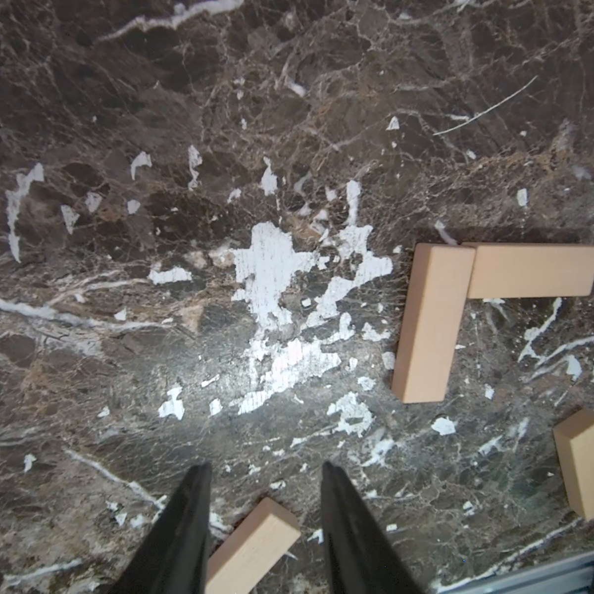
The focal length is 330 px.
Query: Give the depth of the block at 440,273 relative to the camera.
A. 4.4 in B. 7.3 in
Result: B
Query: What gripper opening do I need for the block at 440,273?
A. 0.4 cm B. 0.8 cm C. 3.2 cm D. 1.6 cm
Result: C
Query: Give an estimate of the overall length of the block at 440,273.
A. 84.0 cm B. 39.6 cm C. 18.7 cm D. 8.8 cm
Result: D
